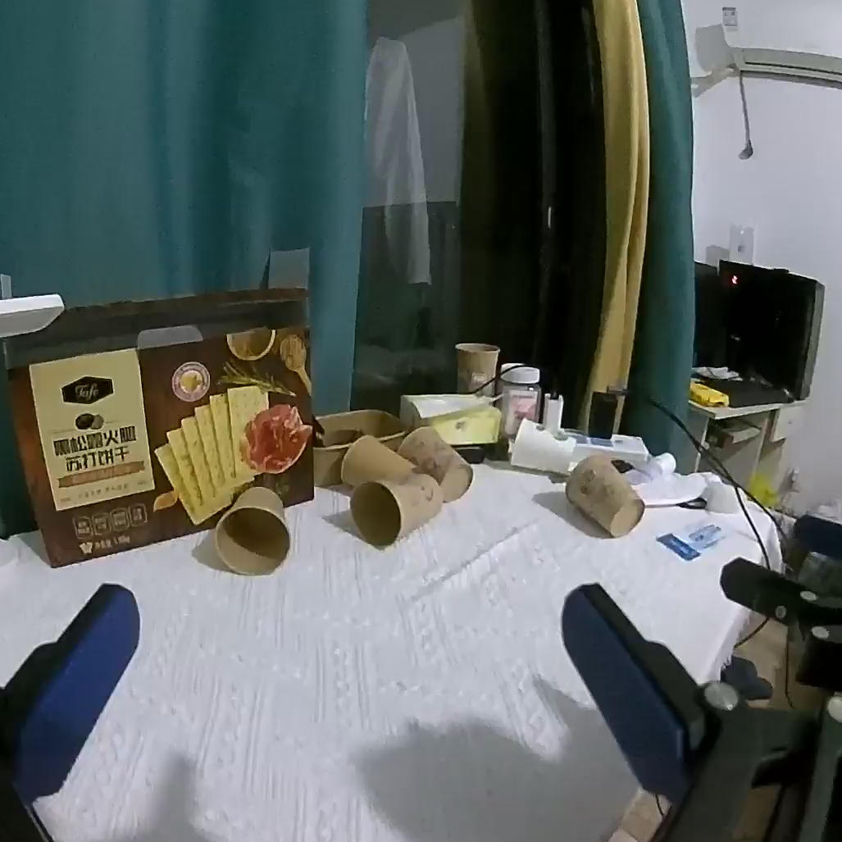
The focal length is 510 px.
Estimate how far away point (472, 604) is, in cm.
44.2
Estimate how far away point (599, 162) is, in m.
1.030
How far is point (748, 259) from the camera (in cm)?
151.7
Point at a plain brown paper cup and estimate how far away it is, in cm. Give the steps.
Location: (252, 539)
Edge pixels: (228, 510), (285, 558)
Span in the image = sqrt((285 - 228)^2 + (558 - 510)^2) = 75 px
Real span ≈ 8.0 cm
Distance from the camera = focal length * real span / span in the image = 510 * 8.0 / 75 = 54.4 cm
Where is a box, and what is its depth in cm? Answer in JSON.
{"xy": [151, 413], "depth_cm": 49.0}
